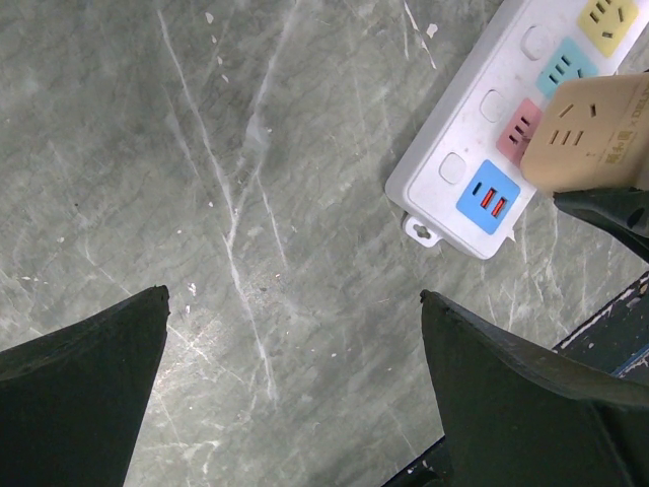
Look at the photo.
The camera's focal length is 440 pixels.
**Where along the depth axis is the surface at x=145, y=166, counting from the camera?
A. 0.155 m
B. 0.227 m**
B

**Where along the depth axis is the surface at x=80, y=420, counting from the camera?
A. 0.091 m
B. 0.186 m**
A

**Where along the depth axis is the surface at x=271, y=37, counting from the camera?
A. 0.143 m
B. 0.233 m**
B

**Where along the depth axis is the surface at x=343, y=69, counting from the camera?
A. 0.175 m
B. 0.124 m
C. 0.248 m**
C

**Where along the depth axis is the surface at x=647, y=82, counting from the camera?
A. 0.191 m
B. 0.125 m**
A

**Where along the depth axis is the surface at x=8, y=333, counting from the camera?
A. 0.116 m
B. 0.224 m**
B

